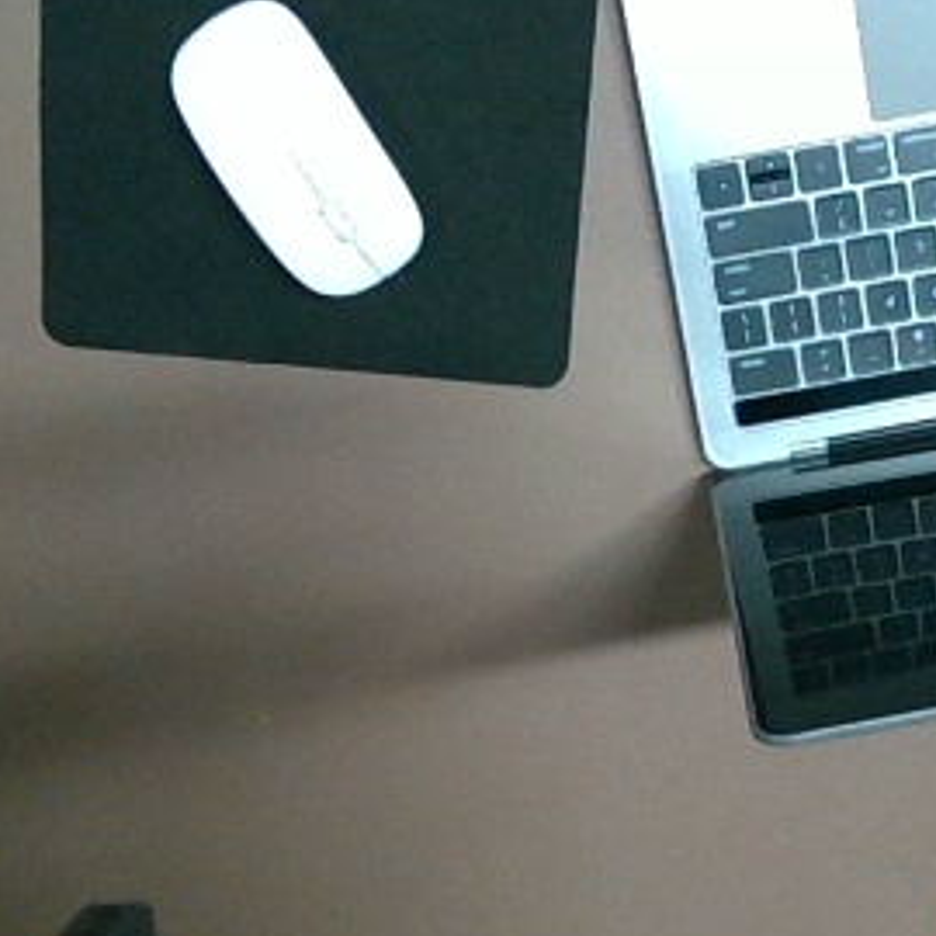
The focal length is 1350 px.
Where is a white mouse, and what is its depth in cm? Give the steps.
Location: (282, 136)
Opposite edges: (210, 18), (375, 282)
Span in pixels = sqrt((375 - 210)^2 + (282 - 18)^2) = 311 px
Actual span: about 11.2 cm
Distance = focal length * actual span / span in pixels = 1350 * 11.2 / 311 = 48.6 cm
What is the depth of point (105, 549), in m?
0.55
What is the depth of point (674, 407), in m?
0.54
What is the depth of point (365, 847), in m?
0.58
